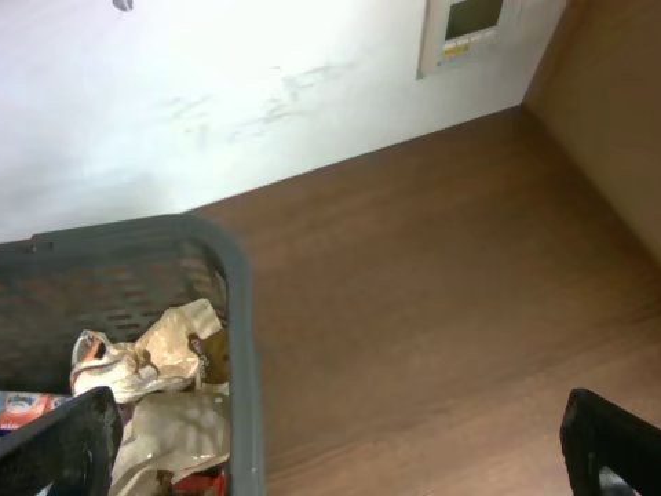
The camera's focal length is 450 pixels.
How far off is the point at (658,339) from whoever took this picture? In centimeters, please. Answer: 57.8
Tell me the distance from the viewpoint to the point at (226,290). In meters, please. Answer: 0.339
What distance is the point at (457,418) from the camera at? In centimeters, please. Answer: 54.4
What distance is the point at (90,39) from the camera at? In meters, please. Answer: 0.450
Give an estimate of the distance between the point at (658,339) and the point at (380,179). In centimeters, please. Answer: 45.0
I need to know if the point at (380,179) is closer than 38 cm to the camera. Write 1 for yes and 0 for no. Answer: 0
